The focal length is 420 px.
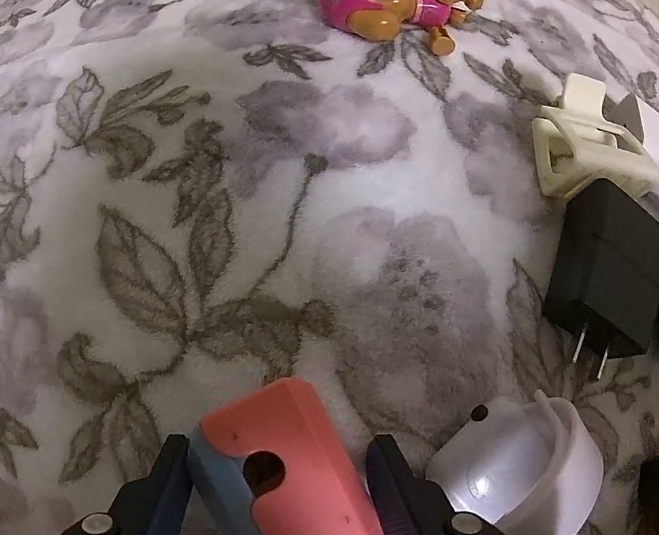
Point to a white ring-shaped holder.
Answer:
(516, 475)

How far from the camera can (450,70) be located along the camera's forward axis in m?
0.17

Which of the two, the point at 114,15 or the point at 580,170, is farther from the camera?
the point at 114,15

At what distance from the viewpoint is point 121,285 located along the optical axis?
0.13 metres

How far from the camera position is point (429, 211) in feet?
0.48

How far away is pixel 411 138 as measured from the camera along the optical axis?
0.511 ft

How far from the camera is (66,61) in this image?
0.17m

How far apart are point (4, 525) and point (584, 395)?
22.3cm

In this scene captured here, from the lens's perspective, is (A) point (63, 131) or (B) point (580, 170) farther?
(A) point (63, 131)

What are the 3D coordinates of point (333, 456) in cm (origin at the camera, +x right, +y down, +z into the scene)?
(0.2, 4.7, 9.7)

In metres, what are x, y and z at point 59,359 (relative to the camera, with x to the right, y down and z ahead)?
(-0.093, 0.029, 0.119)

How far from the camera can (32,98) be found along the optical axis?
0.519ft

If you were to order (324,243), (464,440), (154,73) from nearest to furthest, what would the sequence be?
(464,440)
(324,243)
(154,73)

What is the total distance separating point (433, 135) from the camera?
157mm

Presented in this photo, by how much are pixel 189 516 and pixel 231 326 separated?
2.47 inches

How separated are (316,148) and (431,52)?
0.08 meters

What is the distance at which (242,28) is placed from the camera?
0.17m

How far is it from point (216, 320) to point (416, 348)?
6.4 centimetres
